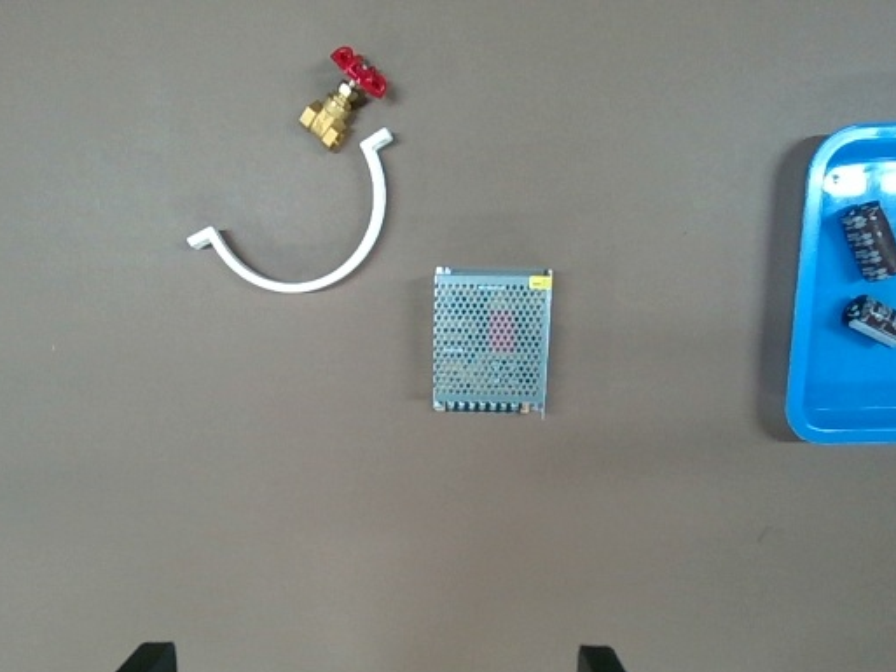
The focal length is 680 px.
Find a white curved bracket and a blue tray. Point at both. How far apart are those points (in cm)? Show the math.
White curved bracket: at (210, 236), depth ≈ 58.5 cm
Blue tray: at (854, 391), depth ≈ 61.2 cm
Difference across the image ≈ 59.4 cm
Depth difference = 61.2 - 58.5 = 2.7 cm
Distance = √(difference across the image² + depth difference²) = √(59.4² + 2.7²) = 59.5 cm
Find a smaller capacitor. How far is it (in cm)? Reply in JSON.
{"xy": [877, 322], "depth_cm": 56.9}
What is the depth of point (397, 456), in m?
0.650
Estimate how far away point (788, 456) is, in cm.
63.1
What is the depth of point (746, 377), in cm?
61.5
